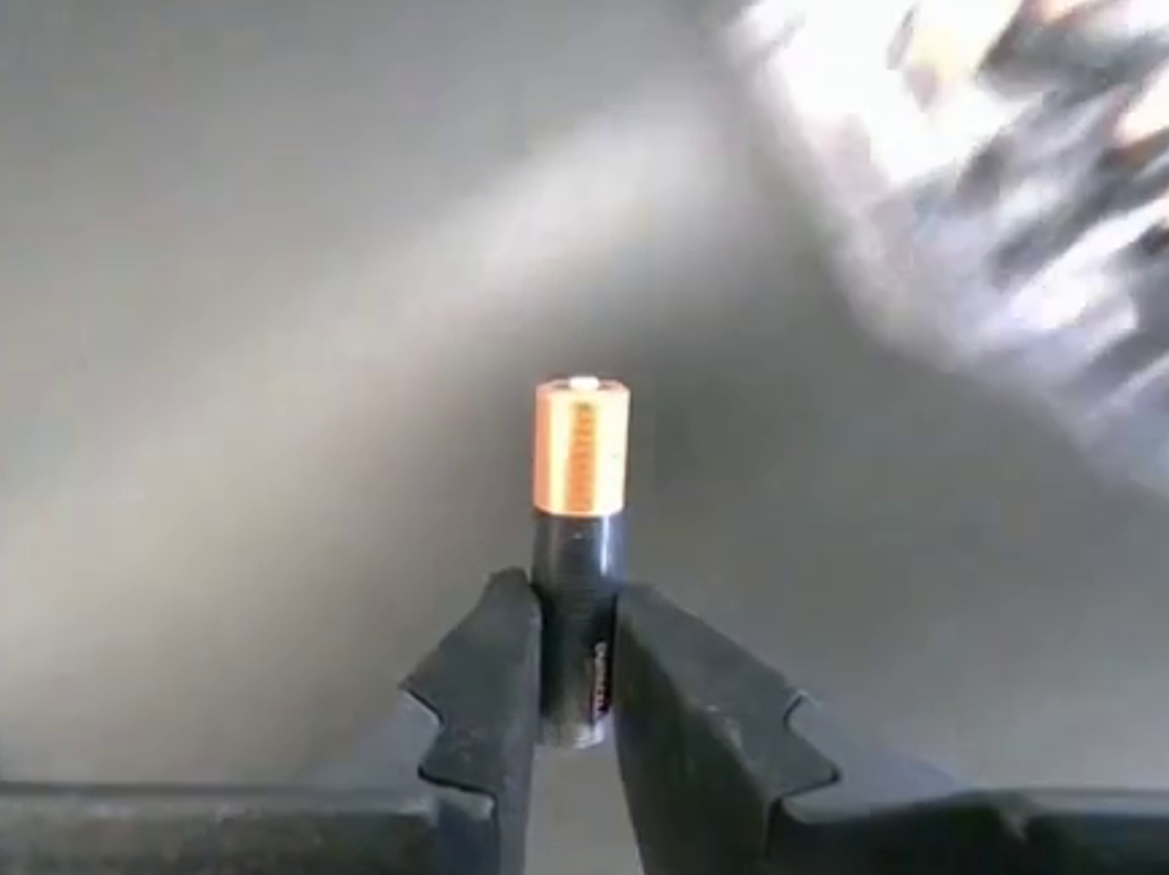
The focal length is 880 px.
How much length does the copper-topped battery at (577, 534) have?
4.2 cm
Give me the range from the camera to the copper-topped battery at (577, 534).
9.5 cm
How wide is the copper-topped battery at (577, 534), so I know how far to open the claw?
1.0 cm
